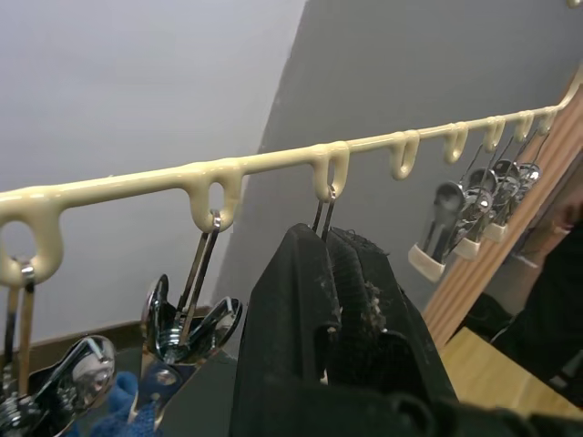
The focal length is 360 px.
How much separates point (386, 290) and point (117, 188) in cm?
6.2

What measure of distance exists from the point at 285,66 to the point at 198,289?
0.776 meters

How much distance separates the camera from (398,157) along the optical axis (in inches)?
5.09

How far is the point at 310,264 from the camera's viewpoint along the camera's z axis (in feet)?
0.245

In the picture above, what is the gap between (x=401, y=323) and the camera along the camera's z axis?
66 millimetres

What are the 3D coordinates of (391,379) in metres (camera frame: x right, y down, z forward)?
(0.018, 0.029, 0.064)

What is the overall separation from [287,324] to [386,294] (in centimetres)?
2.1

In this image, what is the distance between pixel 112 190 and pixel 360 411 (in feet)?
0.217

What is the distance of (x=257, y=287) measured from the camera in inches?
3.07

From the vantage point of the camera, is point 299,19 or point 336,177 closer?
point 336,177

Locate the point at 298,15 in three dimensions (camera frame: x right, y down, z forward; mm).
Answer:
(16, -456, 811)

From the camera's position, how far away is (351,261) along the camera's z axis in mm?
79

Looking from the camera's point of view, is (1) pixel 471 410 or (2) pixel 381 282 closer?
(1) pixel 471 410

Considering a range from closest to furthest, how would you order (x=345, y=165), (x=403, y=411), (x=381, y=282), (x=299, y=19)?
1. (x=403, y=411)
2. (x=381, y=282)
3. (x=345, y=165)
4. (x=299, y=19)

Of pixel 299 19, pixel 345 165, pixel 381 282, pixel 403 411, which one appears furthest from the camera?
pixel 299 19

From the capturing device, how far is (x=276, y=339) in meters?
0.063

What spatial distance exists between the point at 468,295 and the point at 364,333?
0.650 metres

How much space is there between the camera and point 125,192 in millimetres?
82

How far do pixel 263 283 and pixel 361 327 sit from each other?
0.022 m

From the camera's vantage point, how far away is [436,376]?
2.43 inches

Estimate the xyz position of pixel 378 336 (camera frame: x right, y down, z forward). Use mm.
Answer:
(16, 21, 64)

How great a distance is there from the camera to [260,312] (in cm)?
6.8

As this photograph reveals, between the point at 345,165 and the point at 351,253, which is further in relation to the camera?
the point at 345,165
